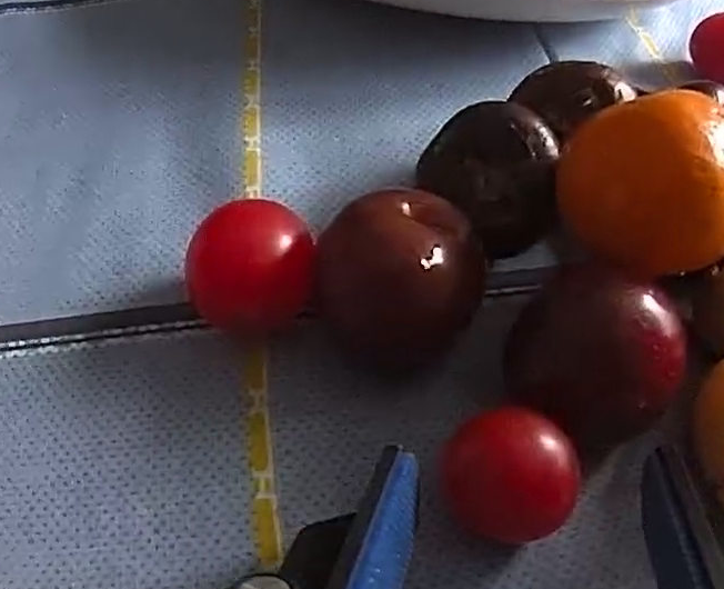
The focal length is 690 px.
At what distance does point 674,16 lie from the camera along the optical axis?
265 millimetres

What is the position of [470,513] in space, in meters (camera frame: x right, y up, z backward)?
(0.019, -0.041, -0.122)

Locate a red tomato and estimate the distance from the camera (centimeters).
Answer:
[510,472], 11.9 centimeters

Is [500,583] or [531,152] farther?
[531,152]

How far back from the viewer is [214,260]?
0.145m

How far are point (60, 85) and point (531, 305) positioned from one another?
0.601 ft

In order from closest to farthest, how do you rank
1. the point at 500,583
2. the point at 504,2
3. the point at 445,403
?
the point at 500,583, the point at 445,403, the point at 504,2

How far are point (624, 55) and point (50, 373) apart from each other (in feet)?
0.740

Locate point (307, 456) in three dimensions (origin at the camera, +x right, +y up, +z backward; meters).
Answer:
(-0.013, -0.034, -0.143)

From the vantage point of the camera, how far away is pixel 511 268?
0.174m

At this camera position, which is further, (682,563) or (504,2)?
(504,2)

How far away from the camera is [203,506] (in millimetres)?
136

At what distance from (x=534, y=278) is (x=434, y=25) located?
121 millimetres

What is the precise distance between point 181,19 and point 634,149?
0.186 m

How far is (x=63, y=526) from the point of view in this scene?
5.18 inches

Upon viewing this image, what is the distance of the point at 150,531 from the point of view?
13.2 centimetres

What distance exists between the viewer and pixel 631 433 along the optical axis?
0.431 feet

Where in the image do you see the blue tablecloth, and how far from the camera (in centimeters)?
(17, 99), 21.6 centimeters

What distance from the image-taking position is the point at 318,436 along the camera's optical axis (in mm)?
146
